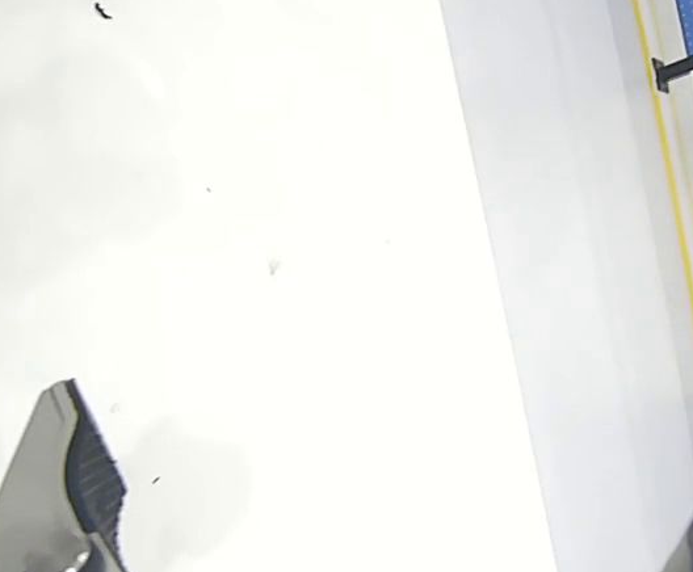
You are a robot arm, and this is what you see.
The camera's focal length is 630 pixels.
Would the point at <67, 513> be farther from the viewpoint than the point at <53, 9>? (Y/N)
=> N
Does the point at <478, 312> fall at a range of less than 20 cm from the camera? (Y/N)
=> N
What's the difference between how far the point at <505, 167> is and how far the point at <221, 322> is from the camera? Give it in cm. Round it. Number only.
=> 137
Identify whichever of the point at <331, 440> and the point at <544, 9> lies farther from the camera.
=> point at <544, 9>
